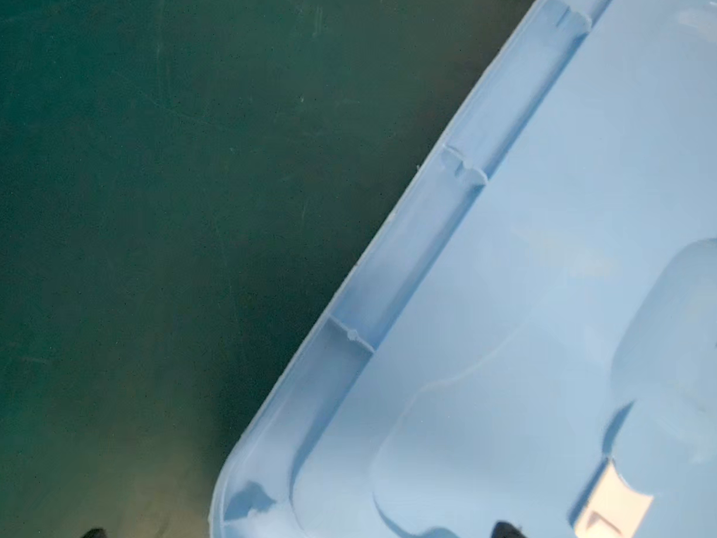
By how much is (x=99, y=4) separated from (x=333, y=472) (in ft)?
0.642

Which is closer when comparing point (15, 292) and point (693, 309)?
point (15, 292)

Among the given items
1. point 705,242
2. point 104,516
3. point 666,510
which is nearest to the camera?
point 104,516

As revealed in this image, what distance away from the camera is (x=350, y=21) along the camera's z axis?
0.174 metres

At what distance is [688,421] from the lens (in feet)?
0.525

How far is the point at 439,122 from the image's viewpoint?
0.172 metres

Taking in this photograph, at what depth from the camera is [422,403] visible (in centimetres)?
14.4

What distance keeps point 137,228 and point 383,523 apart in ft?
0.449

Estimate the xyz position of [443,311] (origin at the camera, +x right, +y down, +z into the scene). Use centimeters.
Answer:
(3.0, 1.6, 15.2)

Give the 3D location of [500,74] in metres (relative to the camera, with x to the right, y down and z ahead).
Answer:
(0.052, -0.068, 0.170)

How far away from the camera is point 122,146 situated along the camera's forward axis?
0.487 feet

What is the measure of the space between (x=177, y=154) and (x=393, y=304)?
0.330 ft

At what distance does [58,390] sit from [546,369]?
181 millimetres

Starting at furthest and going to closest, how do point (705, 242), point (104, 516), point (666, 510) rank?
point (705, 242) → point (666, 510) → point (104, 516)

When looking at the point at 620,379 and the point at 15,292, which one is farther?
the point at 620,379

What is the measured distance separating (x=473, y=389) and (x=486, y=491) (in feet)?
0.110

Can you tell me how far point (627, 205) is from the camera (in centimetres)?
17.2

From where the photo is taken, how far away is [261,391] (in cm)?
14.0

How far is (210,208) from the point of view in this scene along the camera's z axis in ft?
0.490

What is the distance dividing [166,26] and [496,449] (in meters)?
0.200

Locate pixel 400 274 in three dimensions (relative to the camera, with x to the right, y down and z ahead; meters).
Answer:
(0.014, 0.003, 0.151)

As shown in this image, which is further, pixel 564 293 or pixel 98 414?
pixel 564 293

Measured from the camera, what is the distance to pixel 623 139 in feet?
0.582
